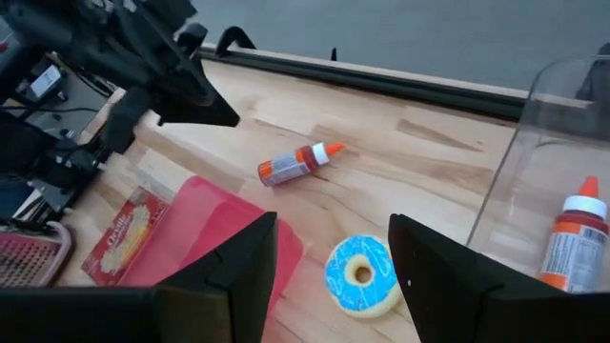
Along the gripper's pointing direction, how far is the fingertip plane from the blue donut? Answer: Roughly 18.0 cm.
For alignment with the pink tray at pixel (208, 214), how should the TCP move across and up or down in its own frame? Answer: 15.8 cm to the left, then 16.4 cm down.
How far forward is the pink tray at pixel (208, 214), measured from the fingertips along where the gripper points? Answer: Roughly 31.7 cm.
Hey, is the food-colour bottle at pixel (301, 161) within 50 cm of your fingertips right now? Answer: Yes.
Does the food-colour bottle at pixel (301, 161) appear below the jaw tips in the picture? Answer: No.
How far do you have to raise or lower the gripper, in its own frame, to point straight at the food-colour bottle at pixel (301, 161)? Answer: 7.0 cm down.
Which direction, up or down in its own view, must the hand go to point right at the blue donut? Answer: Down.
